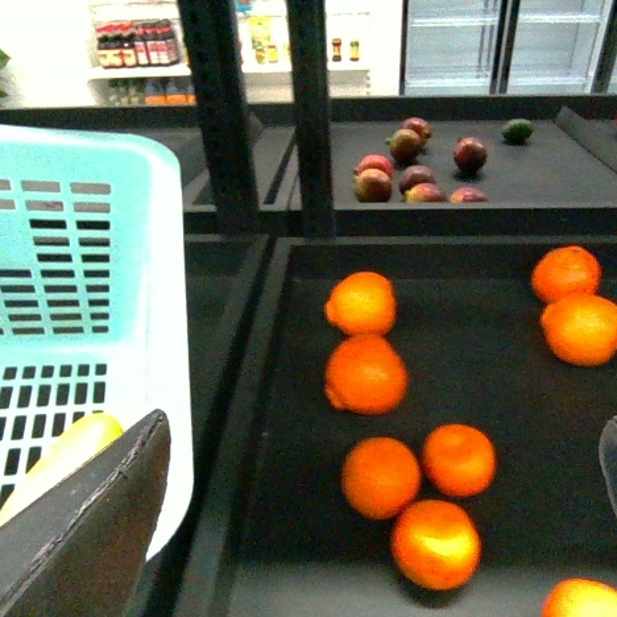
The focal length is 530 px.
(1) What's the straight-line gap from fingertip to the basket seen at (53, 256)?
A. 148.0 cm
B. 59.9 cm
C. 38.2 cm
D. 94.2 cm
Solution: C
